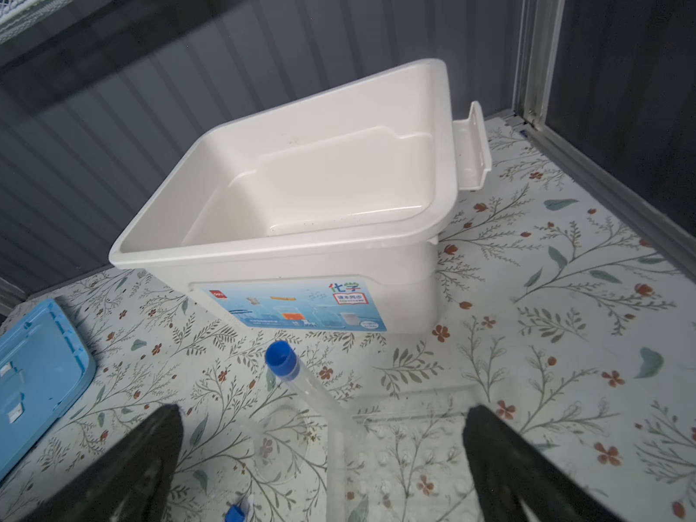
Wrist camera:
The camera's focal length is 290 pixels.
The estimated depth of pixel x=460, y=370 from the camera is 28.6 cm.
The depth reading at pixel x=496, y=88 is 51.4 cm.
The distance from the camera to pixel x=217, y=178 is 40.7 cm.
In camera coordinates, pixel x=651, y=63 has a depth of 32.9 cm.
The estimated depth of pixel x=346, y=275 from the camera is 23.5 cm.
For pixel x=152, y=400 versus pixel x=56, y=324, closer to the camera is pixel x=152, y=400.
